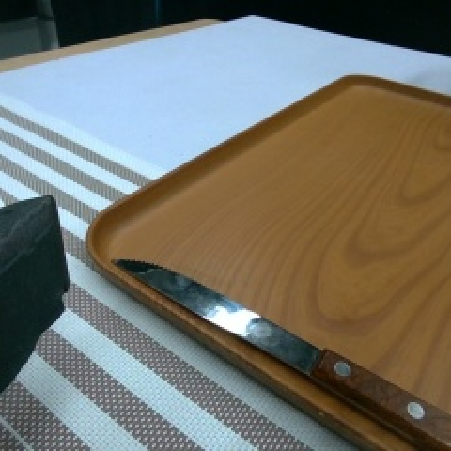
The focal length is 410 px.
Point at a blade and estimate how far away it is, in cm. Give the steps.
Location: (218, 309)
Edges: (127, 259), (315, 362)
Span in pixels = √((315 - 127)² + (362 - 259)²) = 214 px
True span ≈ 9.7 cm
Distance from the camera = focal length × true span / span in pixels = 410 × 9.7 / 214 = 18.6 cm
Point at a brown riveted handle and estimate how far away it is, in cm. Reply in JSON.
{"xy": [435, 431], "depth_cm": 13.5}
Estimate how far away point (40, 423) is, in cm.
13.6
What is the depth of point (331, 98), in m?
0.41
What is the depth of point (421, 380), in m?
0.16
